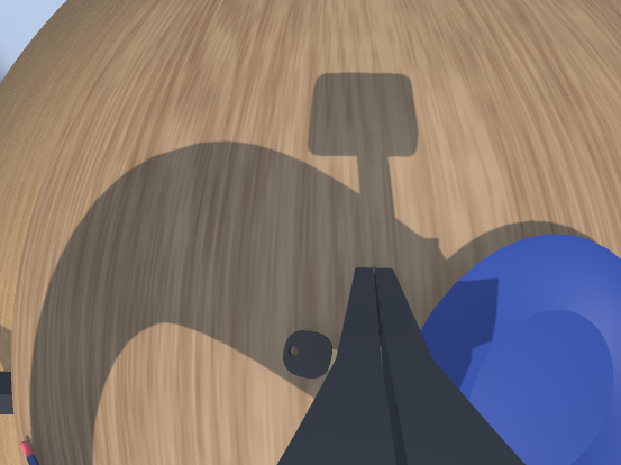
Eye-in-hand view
do i go right to grab the plate seen at (x=555, y=354)? Yep.
How far should the hand move laterally to line up with the key seen at (x=309, y=354)? 2.5 centimeters left.
Looking at this frame, how far are the fingertips from the point at (x=282, y=21)? ~20.0 centimeters.
How far forward along the gripper's pointing direction does the point at (x=348, y=8) sit relative to the gripper's fingertips? ~14.2 centimeters.
The point at (x=335, y=228): how far in front of the fingers, along the direction the hand points? ~1.7 centimeters.
To get the tool pointing straight at the point at (x=335, y=228), which way do I go and by how much? 1.7 centimeters left, 1.3 centimeters up.
